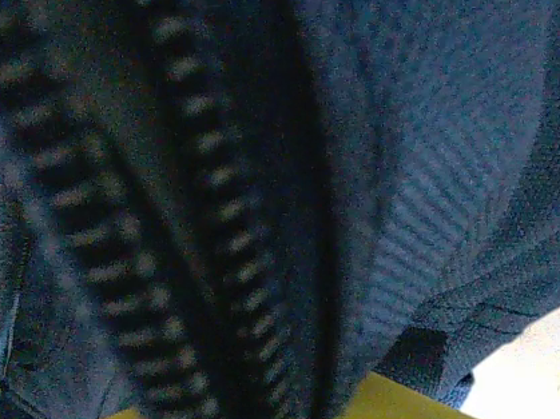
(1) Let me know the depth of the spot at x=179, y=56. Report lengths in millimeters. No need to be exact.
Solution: 45 millimetres.
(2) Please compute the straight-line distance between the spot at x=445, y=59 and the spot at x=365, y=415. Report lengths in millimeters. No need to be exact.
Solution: 47 millimetres.
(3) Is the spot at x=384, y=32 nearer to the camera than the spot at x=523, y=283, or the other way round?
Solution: The spot at x=384, y=32.
